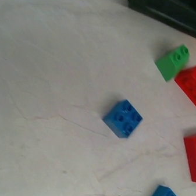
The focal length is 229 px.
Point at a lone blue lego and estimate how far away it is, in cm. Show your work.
Pixel: (123, 117)
Opposite edges: (111, 130), (134, 108)
Span in pixels = √((134 - 111)² + (130 - 108)²) = 32 px
Physical span ≈ 3.5 cm
Depth = focal length × physical span / span in pixels = 229 × 3.5 / 32 = 25.0 cm
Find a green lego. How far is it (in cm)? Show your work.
Pixel: (172, 62)
Opposite edges: (160, 71), (189, 54)
Span in pixels = √((189 - 160)² + (71 - 54)²) = 34 px
Physical span ≈ 4.1 cm
Depth = focal length × physical span / span in pixels = 229 × 4.1 / 34 = 27.6 cm
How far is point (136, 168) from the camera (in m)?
0.281
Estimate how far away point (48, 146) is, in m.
0.235
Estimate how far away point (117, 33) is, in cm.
27.7
